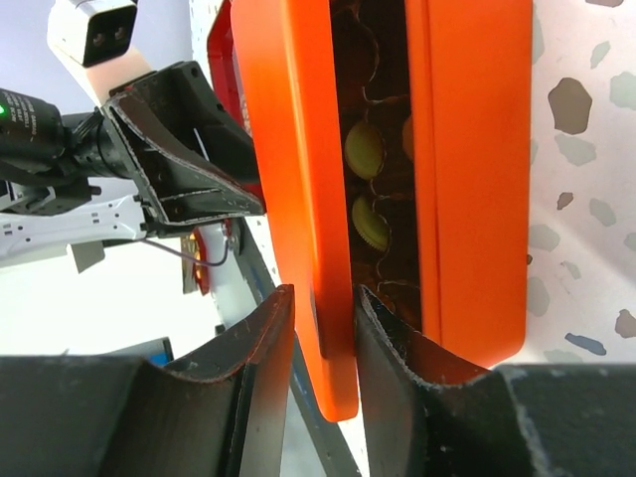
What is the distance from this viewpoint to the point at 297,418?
0.586 metres

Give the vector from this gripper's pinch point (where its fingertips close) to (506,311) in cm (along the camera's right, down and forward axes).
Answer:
(8.4, 1.3, 2.9)

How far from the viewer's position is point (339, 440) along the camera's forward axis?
0.452 meters

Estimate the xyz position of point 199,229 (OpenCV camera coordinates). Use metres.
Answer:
(-0.339, -0.042, 1.046)

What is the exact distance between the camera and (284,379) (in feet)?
0.353

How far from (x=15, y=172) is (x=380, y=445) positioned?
357 millimetres

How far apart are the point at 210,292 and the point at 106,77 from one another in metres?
0.958

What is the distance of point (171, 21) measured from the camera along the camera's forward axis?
0.703 meters

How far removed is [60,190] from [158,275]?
2.572 meters

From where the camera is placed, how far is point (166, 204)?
29.3 centimetres

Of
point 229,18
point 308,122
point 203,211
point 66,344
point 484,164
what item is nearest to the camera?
point 308,122

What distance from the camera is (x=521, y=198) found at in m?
0.166

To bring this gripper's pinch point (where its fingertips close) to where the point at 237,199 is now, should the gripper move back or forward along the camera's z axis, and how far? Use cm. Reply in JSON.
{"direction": "forward", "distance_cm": 13.6}

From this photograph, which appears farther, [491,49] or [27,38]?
[27,38]

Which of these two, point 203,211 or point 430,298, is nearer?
point 430,298

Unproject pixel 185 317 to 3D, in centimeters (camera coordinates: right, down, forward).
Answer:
(-95.8, 49.6, 265.6)

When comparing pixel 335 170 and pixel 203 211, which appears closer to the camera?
pixel 335 170

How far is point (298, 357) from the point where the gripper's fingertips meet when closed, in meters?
0.395

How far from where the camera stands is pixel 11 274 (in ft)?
8.162

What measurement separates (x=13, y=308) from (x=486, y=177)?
3.039m

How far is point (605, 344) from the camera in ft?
0.500

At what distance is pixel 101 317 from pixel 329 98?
2.856 m

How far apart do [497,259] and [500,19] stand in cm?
9.4

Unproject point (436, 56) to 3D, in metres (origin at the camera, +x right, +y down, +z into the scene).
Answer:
(0.039, -0.066, 0.136)

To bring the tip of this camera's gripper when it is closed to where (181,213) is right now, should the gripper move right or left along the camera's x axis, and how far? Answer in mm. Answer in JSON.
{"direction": "left", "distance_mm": 110}

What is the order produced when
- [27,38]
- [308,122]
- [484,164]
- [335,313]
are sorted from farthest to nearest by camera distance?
[27,38], [484,164], [335,313], [308,122]

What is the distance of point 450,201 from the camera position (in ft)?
0.499
